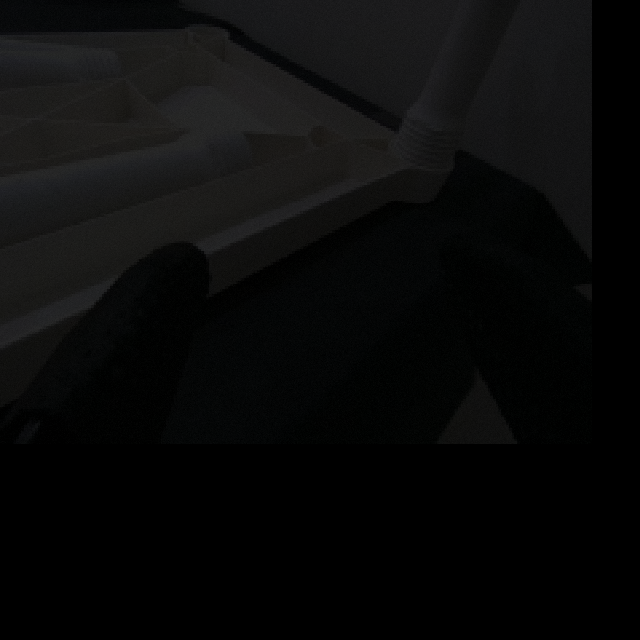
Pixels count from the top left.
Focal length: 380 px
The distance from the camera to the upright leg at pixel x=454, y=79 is 27.6 cm.
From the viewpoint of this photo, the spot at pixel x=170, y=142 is 26.2 cm away.
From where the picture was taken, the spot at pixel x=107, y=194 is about 20.1 cm away.
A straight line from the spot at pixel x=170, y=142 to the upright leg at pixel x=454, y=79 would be 21.1 cm long.
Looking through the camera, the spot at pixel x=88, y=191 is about 19.5 cm away.
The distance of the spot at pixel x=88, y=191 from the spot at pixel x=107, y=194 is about 1.0 cm.
